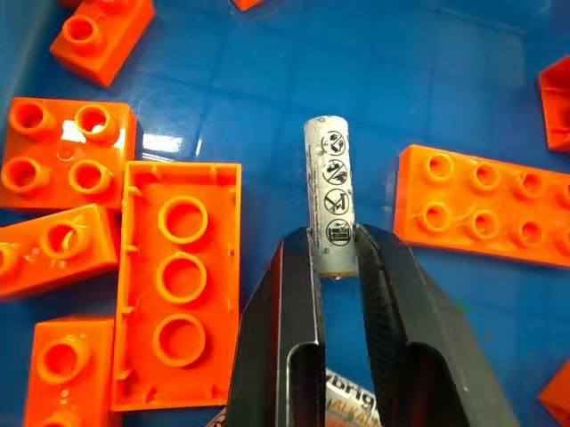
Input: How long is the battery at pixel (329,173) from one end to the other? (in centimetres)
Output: About 5.0 cm, I think.
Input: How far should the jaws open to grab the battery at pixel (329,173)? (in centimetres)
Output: It measures about 1.3 cm.
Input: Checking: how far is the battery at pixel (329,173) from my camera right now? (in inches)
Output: Looks like 4.2 in.
